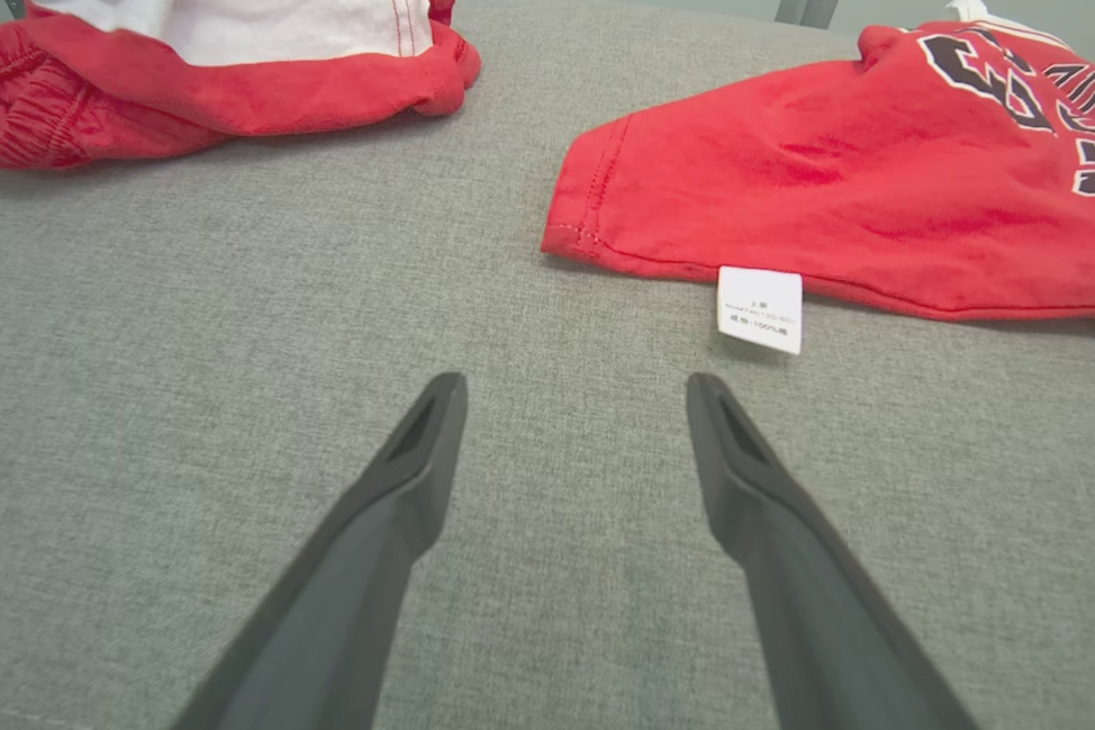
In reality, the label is 2.7 cm wide.
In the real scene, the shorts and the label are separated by 22.2 cm, point to point.
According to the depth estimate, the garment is 20.2 cm from the camera.
